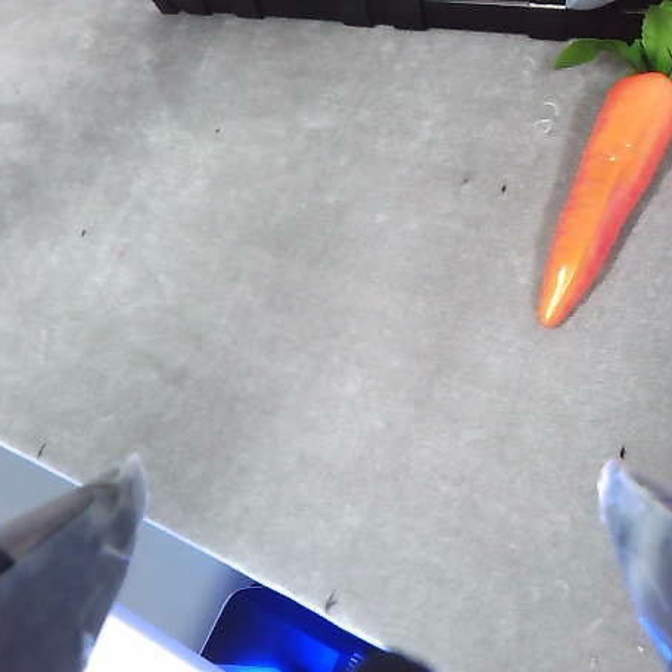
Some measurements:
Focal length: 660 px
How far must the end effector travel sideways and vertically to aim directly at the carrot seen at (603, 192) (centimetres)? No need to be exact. 11 to the right and 3 up
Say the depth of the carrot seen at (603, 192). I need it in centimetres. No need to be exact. 34
